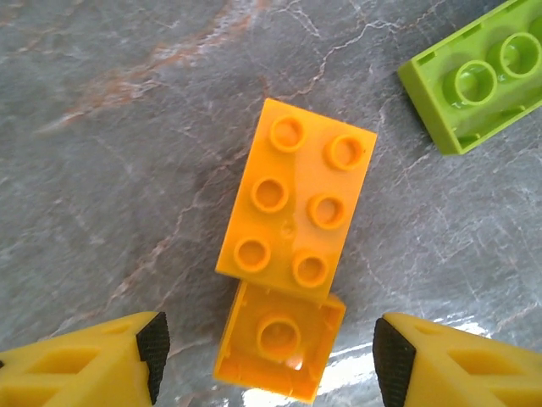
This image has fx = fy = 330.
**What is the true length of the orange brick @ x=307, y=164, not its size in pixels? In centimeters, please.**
approximately 4.7 centimeters

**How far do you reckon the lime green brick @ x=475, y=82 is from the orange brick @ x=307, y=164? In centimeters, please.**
approximately 6.1 centimeters

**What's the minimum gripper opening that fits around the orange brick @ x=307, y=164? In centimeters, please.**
approximately 3.1 centimeters

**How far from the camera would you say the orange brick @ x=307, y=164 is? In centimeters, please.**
approximately 8.8 centimeters

